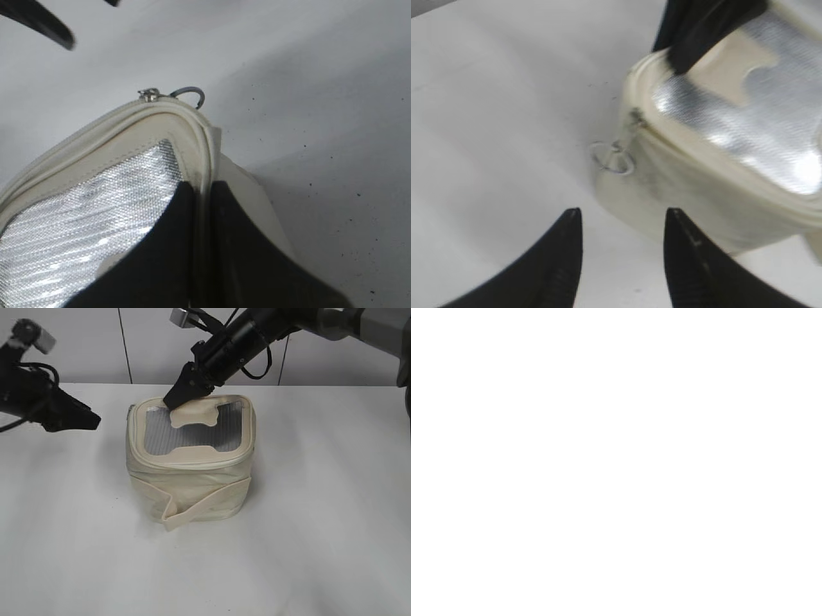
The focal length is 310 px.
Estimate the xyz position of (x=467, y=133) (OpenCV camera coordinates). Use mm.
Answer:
(-117, -9, 245)

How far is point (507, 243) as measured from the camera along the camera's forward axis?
216mm

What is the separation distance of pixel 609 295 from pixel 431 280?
4.44 inches

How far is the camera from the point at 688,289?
0.284 ft

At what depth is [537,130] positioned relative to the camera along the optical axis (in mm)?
258

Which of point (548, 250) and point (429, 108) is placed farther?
point (429, 108)

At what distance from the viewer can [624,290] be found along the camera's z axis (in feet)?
0.723

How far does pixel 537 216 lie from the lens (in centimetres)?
22.9

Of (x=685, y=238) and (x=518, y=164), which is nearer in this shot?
(x=685, y=238)

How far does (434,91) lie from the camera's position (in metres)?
0.253

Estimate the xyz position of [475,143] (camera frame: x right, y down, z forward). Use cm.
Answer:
(-11.0, -0.1, 24.3)

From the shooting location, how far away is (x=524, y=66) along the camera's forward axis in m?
0.282

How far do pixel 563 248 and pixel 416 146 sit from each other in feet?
0.645

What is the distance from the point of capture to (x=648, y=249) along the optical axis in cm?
23.7

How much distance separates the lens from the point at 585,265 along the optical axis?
221mm

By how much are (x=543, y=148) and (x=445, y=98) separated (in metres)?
0.087

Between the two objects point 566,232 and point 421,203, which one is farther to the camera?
point 421,203

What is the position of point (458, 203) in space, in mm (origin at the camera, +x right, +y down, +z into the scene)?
(-111, 41, 221)

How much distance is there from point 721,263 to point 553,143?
197 millimetres

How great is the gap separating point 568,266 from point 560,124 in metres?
0.184

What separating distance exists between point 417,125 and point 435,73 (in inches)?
1.95
